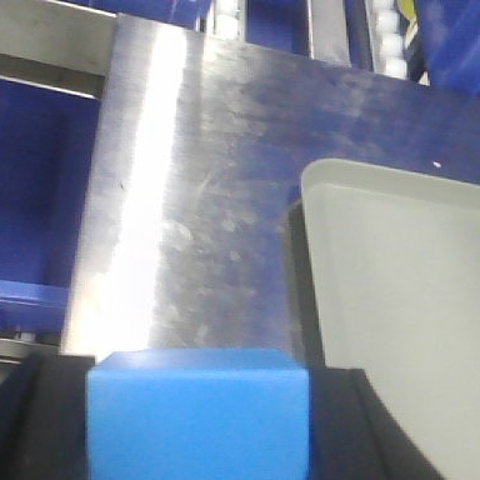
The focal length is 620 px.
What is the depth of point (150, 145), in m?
0.412
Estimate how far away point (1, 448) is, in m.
0.085
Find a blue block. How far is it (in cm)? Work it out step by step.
Position in the image: (198, 431)
Endpoints: (90, 472), (305, 472)
Apparent span = 305 - 90 = 215 px
Physical span ≈ 3.2 cm
Depth = focal length * physical span / apparent span = 620 * 3.2 / 215 = 9.2 cm
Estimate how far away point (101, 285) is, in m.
0.334
